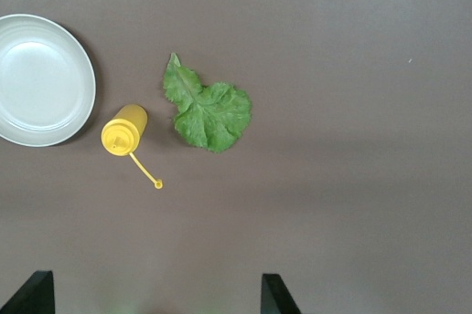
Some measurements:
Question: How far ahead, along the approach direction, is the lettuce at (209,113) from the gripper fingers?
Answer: About 409 mm.

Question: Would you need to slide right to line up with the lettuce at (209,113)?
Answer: Yes.

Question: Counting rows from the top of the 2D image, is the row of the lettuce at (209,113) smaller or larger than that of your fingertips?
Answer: Smaller.

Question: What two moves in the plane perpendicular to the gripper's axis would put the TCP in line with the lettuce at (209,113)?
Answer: Right 55 mm; up 75 mm.

